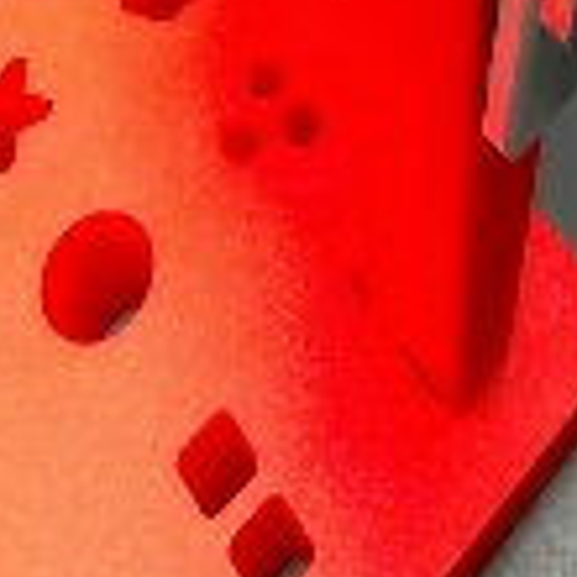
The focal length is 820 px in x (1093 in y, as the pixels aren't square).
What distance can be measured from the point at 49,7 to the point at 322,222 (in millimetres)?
127

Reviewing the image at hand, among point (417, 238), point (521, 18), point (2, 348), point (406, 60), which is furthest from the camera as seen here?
point (2, 348)

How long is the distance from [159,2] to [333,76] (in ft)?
0.298

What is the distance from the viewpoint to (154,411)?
0.248 meters

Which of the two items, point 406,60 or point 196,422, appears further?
point 196,422

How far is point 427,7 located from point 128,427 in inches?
5.79

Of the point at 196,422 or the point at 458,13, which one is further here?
the point at 196,422

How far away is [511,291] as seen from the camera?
8.01 inches

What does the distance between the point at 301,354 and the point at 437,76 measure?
0.378 ft

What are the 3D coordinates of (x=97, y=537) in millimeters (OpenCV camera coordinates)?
(-51, 50, 237)

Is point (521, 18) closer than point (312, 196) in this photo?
Yes

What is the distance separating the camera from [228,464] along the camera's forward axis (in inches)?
10.35

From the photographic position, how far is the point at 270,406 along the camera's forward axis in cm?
24.3

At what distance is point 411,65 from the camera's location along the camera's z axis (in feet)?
0.487

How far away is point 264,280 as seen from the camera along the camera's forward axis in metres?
0.258

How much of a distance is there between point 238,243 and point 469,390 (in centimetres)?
8.3

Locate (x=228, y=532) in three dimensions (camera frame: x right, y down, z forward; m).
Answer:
(-0.016, 0.049, 0.232)

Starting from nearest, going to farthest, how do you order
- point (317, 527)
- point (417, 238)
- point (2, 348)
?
point (417, 238)
point (317, 527)
point (2, 348)

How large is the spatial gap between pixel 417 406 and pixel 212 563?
64 mm

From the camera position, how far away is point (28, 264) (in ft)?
0.891

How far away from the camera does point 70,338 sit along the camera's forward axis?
28.1cm

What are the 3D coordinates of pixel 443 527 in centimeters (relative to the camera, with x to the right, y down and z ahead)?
(4.2, 4.8, 22.4)

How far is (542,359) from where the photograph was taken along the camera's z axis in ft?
0.775
